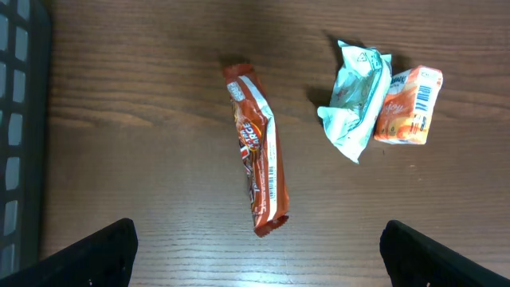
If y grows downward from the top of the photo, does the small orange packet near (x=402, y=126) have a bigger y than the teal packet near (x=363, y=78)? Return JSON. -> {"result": "yes"}
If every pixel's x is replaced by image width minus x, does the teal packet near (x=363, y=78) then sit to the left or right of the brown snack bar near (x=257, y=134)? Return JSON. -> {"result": "left"}
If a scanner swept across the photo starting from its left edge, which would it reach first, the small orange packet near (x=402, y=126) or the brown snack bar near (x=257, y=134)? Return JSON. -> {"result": "the brown snack bar"}
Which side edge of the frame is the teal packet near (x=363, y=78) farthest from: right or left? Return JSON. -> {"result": "left"}
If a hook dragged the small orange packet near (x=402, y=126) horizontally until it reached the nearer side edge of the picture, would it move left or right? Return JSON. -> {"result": "right"}
